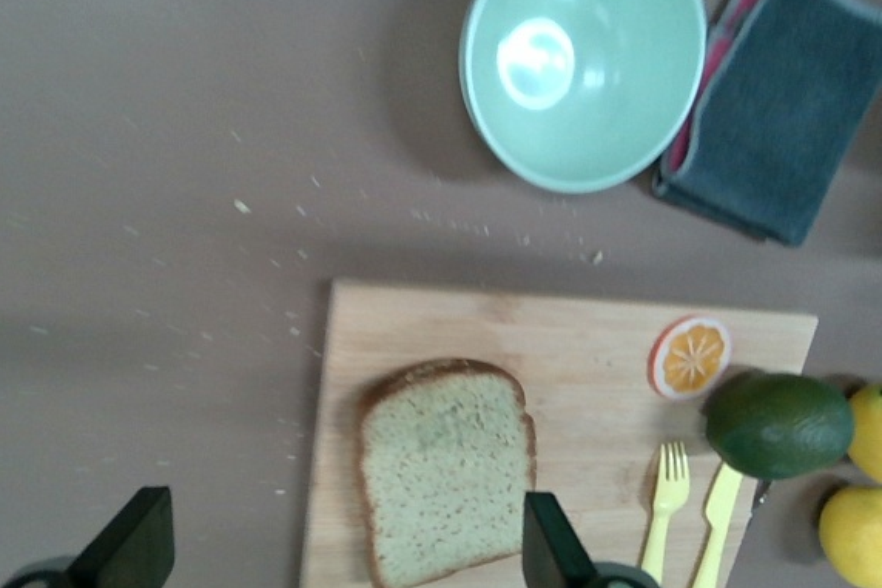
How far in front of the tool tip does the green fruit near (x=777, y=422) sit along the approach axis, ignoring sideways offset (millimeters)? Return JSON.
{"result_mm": 179}
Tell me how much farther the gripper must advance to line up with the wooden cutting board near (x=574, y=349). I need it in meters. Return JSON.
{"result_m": 0.201}
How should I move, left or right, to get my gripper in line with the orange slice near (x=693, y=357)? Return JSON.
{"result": "right"}
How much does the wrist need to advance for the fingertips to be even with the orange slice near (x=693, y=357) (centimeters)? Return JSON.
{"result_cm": 21.4}
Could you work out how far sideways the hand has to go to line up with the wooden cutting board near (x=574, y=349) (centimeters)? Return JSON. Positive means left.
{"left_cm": -12.4}
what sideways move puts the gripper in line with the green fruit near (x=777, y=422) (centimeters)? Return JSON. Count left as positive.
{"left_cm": -24.0}
